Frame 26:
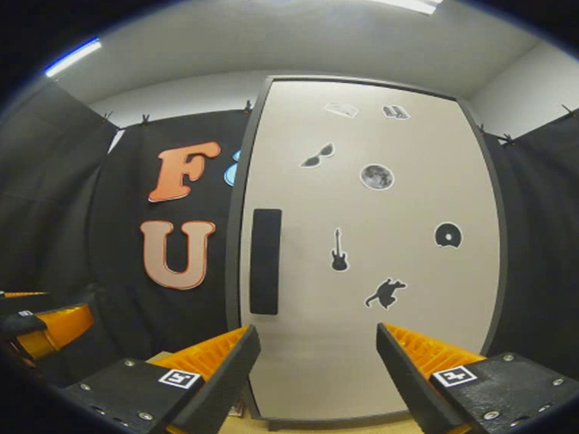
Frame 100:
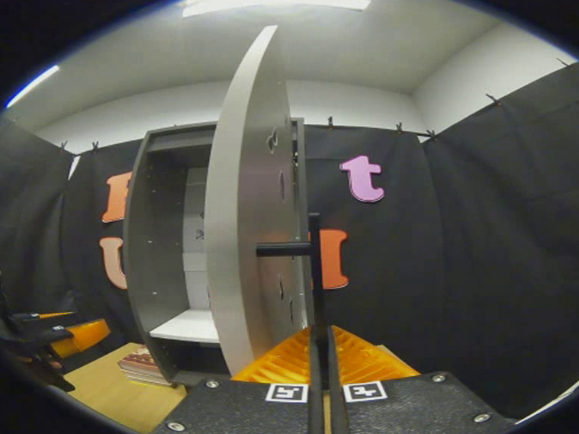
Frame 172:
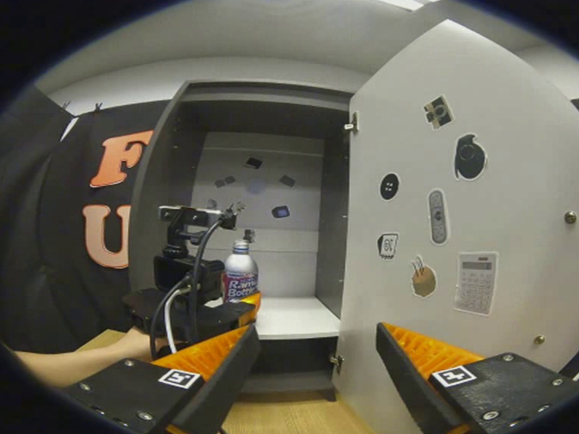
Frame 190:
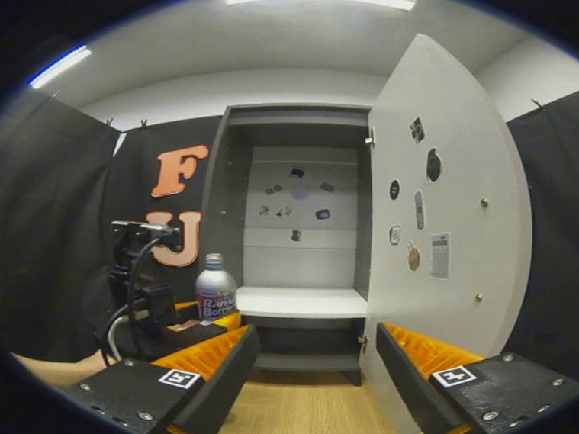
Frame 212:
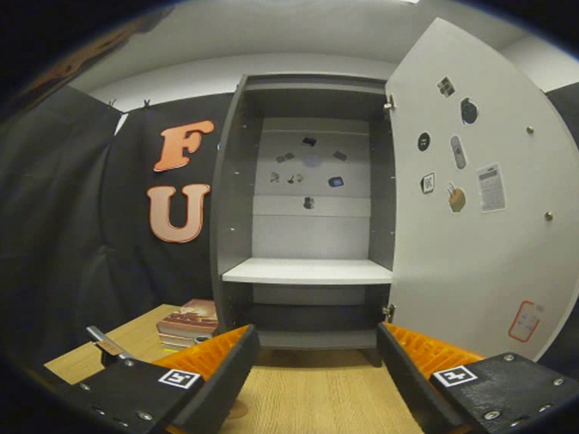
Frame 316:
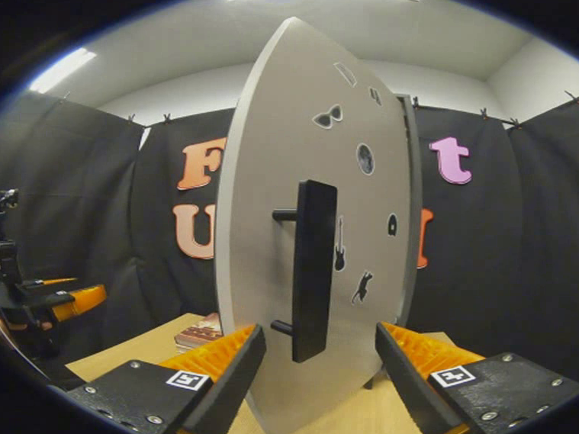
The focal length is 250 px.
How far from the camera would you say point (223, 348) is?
11.3 cm
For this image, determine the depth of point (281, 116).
18.9 cm
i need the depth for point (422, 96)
124.3 cm
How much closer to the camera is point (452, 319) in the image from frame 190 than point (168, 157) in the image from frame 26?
66.3 cm
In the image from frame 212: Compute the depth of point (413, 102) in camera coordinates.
37.6 cm
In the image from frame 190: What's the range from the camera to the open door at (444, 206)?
21.9 cm
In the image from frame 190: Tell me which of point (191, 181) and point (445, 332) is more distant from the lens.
Point (191, 181)
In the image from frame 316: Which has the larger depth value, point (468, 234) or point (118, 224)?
Point (118, 224)
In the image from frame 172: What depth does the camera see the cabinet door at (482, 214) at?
14.4 cm
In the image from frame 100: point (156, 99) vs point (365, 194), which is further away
Point (156, 99)
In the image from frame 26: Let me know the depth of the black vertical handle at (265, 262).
27.2 cm
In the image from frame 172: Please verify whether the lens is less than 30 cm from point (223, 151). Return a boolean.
False
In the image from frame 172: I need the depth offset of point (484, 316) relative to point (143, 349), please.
-8.4 cm
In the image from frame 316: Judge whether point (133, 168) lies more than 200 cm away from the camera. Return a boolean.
False
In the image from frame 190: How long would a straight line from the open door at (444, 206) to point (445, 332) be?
15.0 cm
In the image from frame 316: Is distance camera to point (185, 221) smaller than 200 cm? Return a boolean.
True
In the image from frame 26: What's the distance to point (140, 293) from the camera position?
74.5 cm
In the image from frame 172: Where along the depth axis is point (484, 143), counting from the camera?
14.1 cm
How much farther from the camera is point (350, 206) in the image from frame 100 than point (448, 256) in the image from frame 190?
94.5 cm
